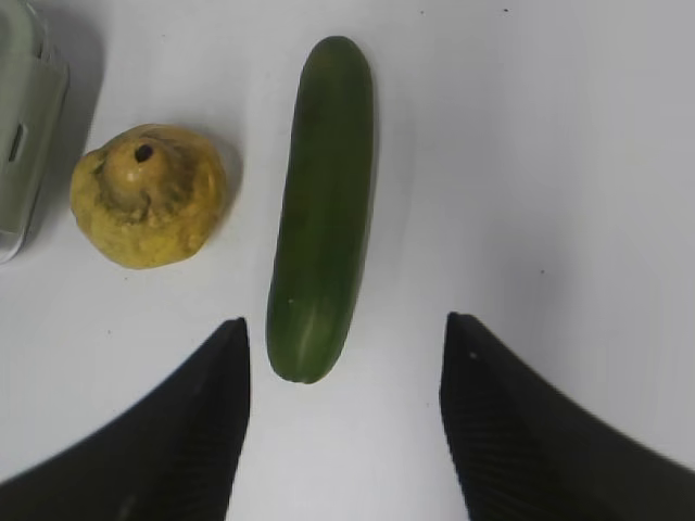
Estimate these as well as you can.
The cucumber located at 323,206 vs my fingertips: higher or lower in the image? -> higher
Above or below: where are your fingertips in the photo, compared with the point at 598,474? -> above
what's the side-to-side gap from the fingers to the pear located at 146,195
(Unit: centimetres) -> left: 8.1 cm
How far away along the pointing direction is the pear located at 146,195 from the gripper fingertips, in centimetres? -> 11.4 cm
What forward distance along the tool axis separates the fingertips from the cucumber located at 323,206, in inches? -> 5.3 in
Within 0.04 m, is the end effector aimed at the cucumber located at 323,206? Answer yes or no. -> yes
